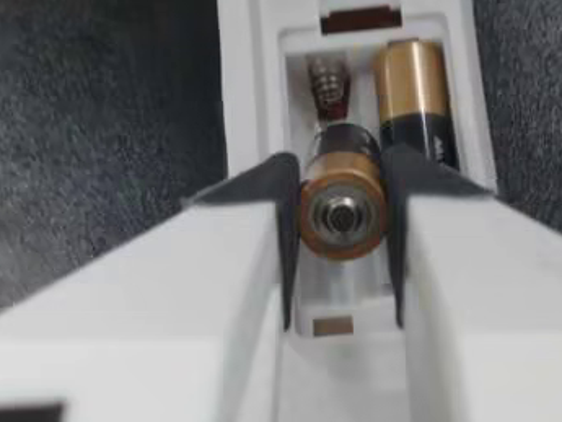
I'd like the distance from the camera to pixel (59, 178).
About 21.9 cm
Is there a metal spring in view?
Yes, a metal spring is visible.
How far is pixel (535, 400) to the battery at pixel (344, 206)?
About 6.4 cm
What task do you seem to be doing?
Putting in or removing a battery
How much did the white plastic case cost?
Can't tell from the photo
